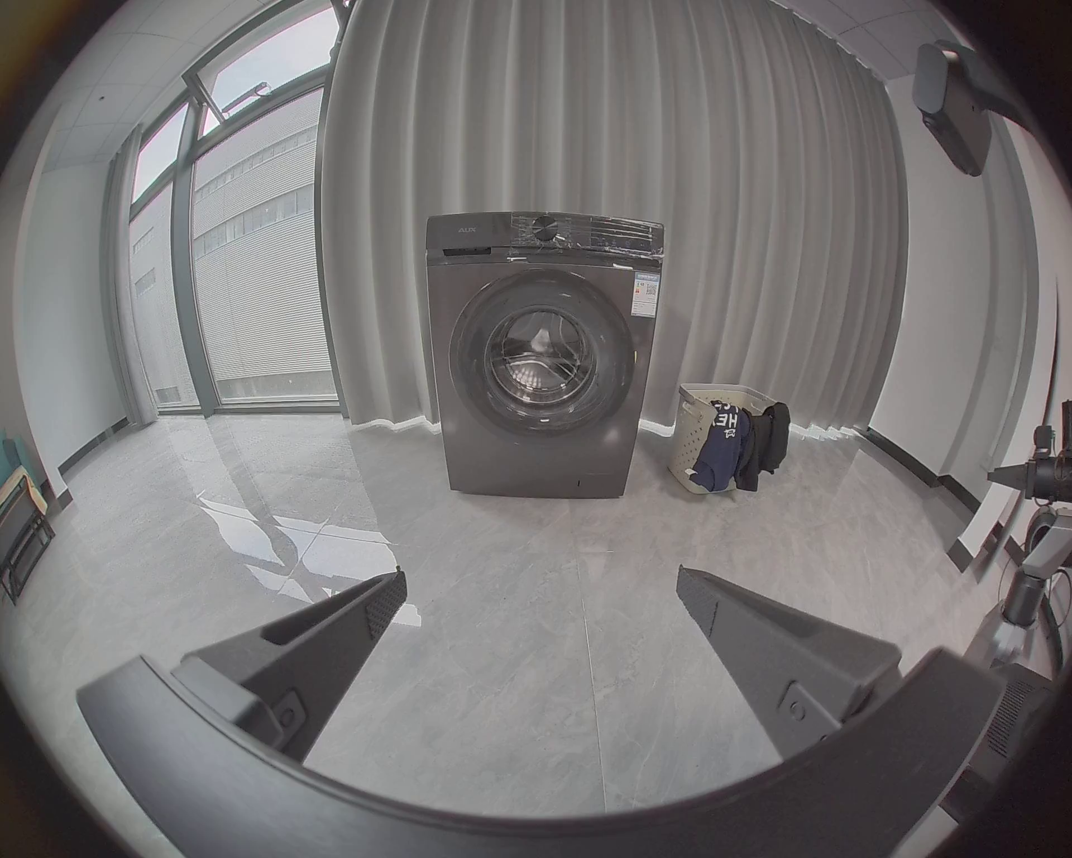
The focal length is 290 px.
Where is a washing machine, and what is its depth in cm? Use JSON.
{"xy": [541, 302], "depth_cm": 69.0}
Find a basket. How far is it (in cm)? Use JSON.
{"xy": [694, 409], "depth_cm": 92.4}
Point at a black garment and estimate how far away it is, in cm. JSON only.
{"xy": [768, 442], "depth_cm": 85.9}
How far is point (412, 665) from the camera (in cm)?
47.1
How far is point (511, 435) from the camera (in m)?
0.85
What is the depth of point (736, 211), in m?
0.94
